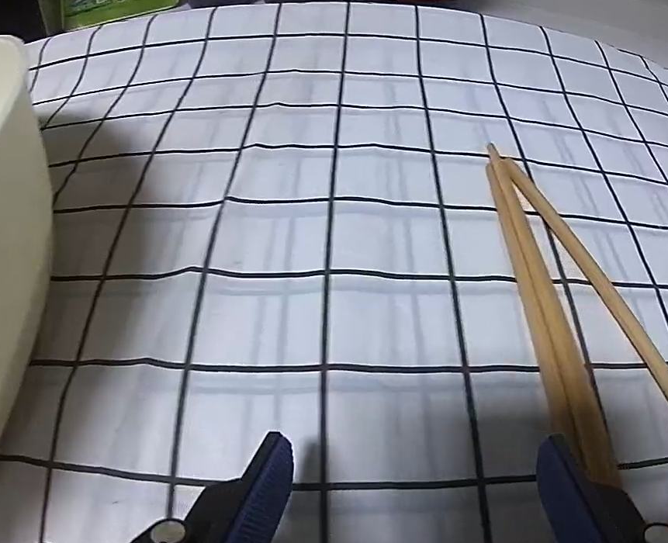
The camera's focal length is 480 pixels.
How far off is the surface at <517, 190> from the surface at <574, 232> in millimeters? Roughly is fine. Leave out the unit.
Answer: 33
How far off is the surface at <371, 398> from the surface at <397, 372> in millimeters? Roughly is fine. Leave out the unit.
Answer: 13
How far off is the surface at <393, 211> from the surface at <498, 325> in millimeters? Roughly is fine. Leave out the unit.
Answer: 67
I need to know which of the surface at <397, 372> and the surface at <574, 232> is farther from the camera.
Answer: surface at <574, 232>
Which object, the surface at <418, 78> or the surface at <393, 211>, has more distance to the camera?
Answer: surface at <418, 78>
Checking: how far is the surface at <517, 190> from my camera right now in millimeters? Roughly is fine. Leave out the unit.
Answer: 208
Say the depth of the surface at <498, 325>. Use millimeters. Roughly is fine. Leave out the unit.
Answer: 163
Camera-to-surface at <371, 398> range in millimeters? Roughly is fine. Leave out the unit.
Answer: 147
